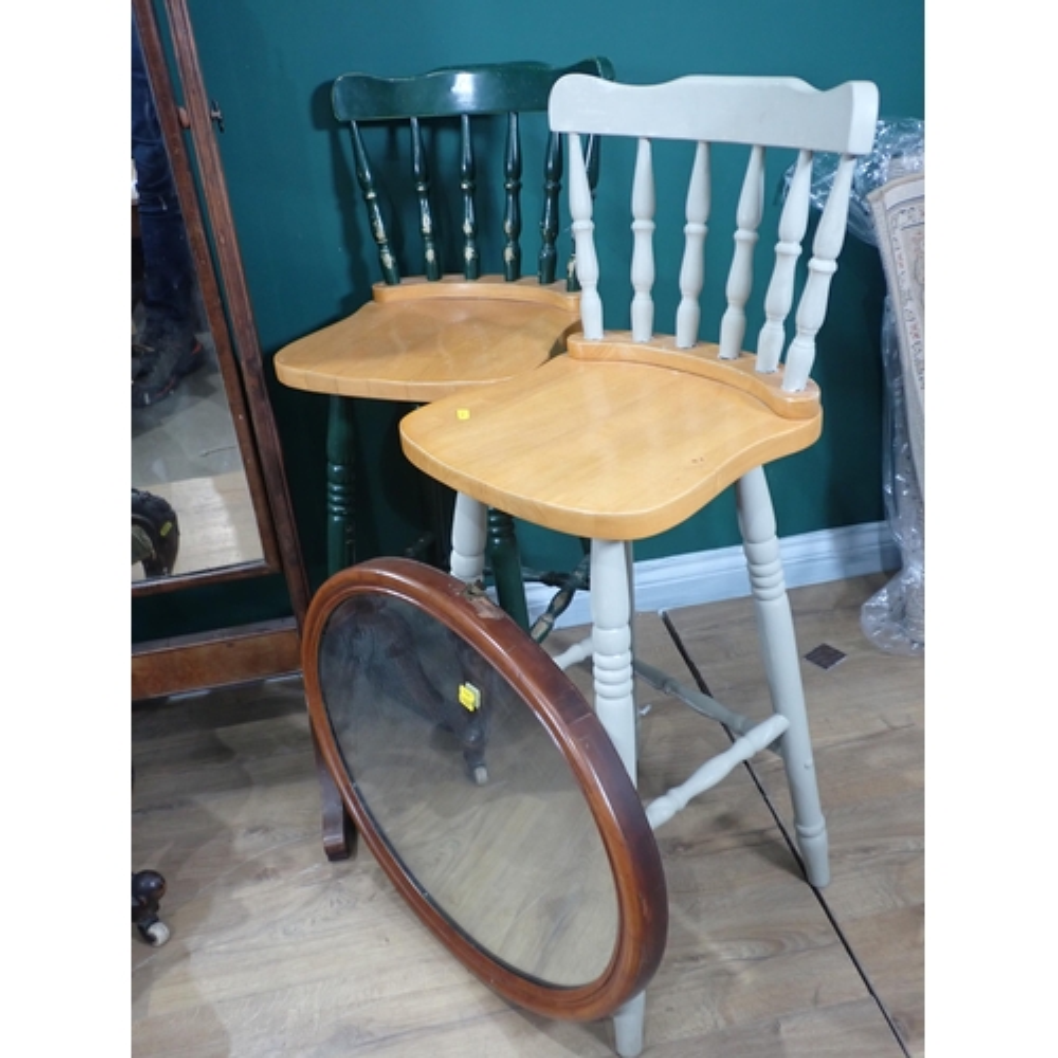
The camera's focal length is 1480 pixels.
- the white painted high chair at <673, 396> overall length: 1.00 m
- the white painted high chair at <673, 396> measured width: 0.42 m
- the dark wooden mirror frame at <574, 750> distance from viewpoint: 1.42 m
